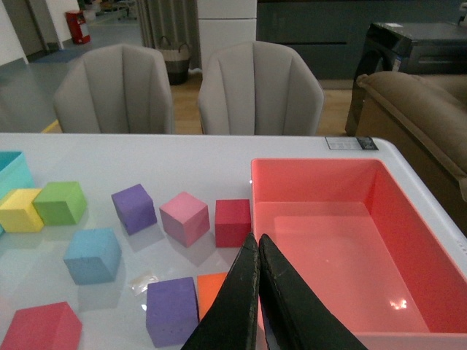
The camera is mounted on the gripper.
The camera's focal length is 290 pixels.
The blue block less wide than 5.2 cm? (Y/N) -> N.
How much distance separates the camera from the blue block? -> 41.9 cm.
